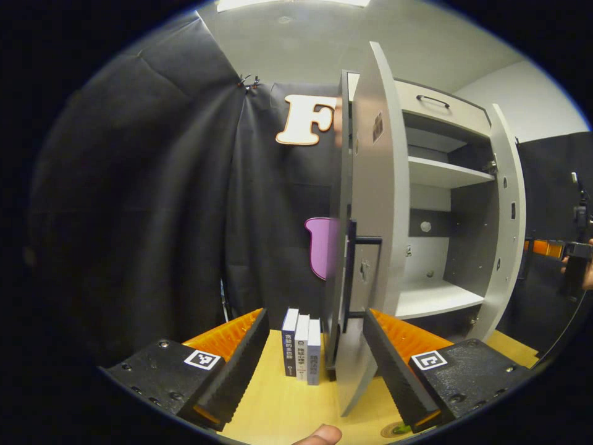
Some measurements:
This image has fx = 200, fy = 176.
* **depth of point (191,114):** 0.479 metres
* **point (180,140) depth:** 0.469 metres
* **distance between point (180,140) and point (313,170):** 0.496 metres
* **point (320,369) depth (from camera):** 0.460 metres
